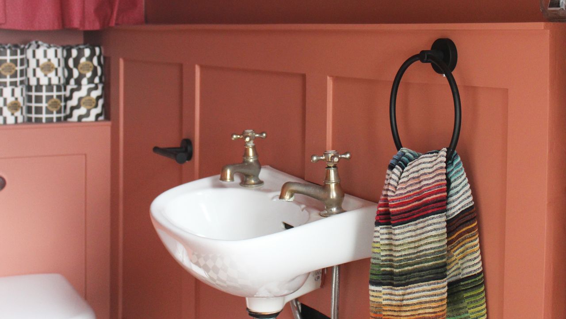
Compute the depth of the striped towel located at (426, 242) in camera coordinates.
146 centimeters from the camera.
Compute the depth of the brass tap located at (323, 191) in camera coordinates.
166 centimeters from the camera.
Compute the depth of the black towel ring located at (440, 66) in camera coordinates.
146 centimeters from the camera.
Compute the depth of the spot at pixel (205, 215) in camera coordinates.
181 centimeters from the camera.
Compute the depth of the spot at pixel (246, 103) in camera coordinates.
204 centimeters from the camera.
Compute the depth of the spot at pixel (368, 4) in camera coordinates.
179 centimeters from the camera.
